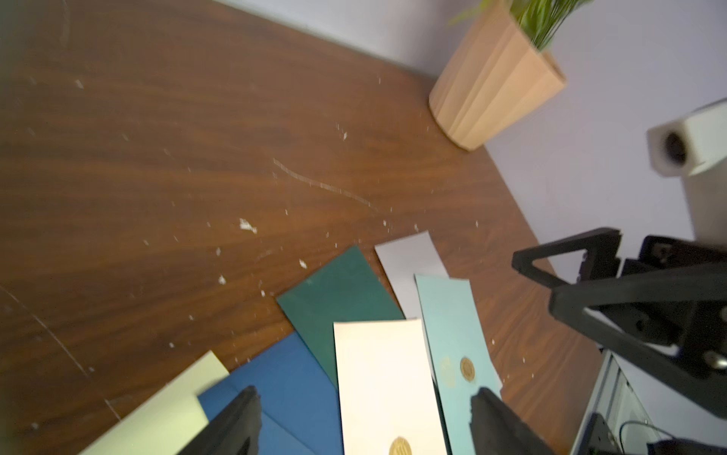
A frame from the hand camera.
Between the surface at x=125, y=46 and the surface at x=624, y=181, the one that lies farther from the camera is the surface at x=624, y=181.
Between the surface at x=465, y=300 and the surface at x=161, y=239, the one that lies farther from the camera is the surface at x=465, y=300.
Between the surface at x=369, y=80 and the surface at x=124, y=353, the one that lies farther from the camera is the surface at x=369, y=80.
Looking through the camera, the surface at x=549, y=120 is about 0.544 metres away.
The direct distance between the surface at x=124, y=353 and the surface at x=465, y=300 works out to 0.352 metres.
